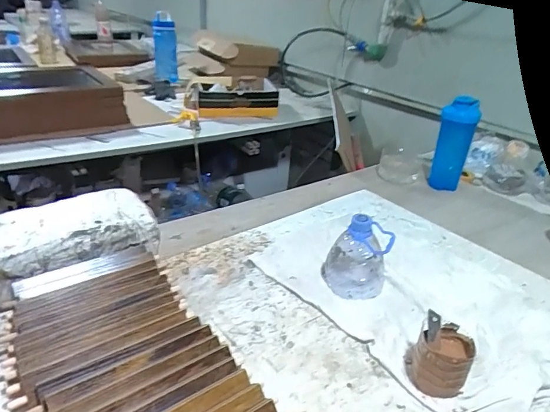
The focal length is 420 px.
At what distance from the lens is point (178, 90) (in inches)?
77.49

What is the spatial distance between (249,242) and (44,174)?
6.518ft

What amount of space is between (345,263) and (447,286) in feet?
0.542

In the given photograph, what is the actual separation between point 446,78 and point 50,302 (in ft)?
4.462

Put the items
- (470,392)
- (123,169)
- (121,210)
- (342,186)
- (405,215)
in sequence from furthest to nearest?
(123,169)
(342,186)
(405,215)
(121,210)
(470,392)

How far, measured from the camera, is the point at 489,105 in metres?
1.544

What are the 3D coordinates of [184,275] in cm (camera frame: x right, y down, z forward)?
(-15.2, 11.6, 70.4)

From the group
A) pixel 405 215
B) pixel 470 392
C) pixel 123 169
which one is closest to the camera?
pixel 470 392

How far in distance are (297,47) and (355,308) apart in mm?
1074

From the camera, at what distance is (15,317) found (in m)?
0.522

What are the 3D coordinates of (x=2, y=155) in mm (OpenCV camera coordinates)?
(-803, -150, 1236)

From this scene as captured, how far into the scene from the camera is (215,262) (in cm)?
73.7

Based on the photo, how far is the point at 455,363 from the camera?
1.575 feet

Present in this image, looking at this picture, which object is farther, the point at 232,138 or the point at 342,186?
the point at 232,138

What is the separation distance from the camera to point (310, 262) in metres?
0.743

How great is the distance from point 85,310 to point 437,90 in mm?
1358

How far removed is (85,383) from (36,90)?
124.1 centimetres

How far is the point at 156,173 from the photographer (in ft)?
6.110

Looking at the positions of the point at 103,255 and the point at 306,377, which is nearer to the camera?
the point at 306,377

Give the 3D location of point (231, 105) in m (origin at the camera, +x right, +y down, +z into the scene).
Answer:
(-0.165, -0.380, 1.578)

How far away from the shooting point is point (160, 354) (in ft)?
1.581

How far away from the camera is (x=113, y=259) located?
65.2 cm
